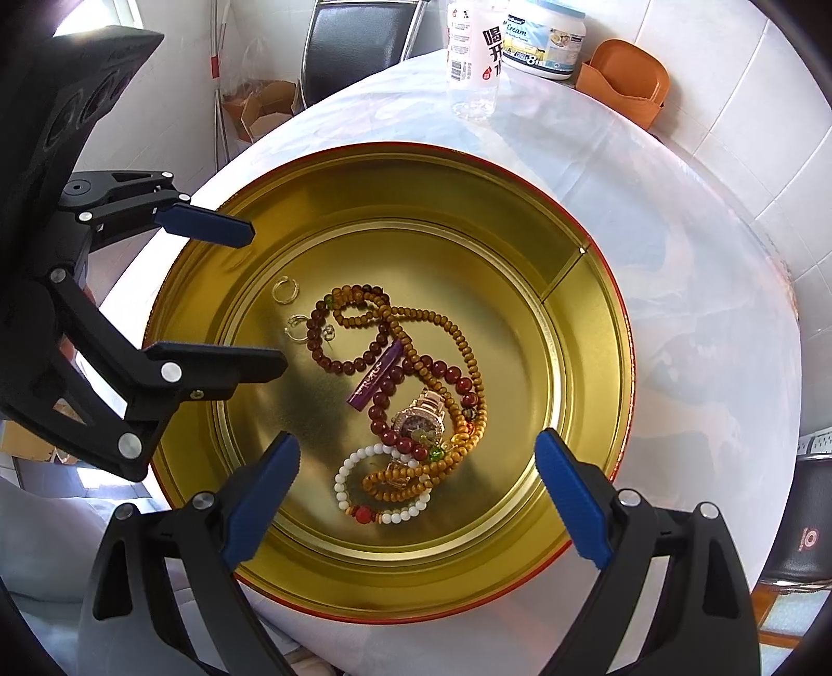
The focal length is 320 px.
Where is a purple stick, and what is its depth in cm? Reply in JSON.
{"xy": [375, 382], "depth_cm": 20.1}
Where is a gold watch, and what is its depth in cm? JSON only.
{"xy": [421, 418], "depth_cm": 18.3}
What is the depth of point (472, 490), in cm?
18.8
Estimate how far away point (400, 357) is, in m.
0.210
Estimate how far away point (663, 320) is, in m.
0.236
